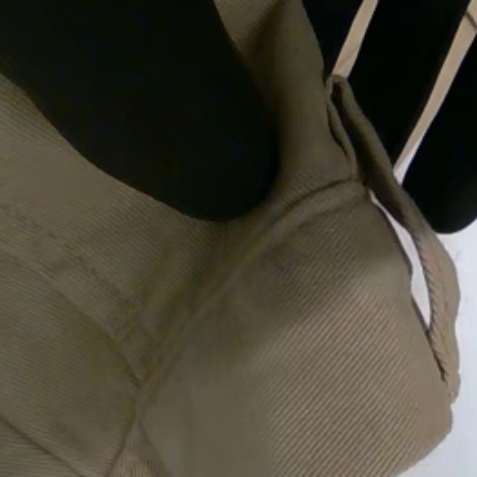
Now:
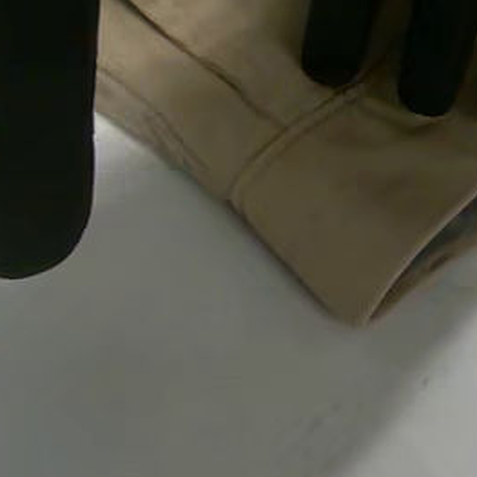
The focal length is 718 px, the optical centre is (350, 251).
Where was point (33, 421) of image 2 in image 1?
out of view
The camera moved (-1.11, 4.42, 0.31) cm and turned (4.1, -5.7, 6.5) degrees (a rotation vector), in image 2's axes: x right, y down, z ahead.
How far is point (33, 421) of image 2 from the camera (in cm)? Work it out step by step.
Match in image 1: out of view, so can't triangulate
Depth by eye ≈ 11.1 cm
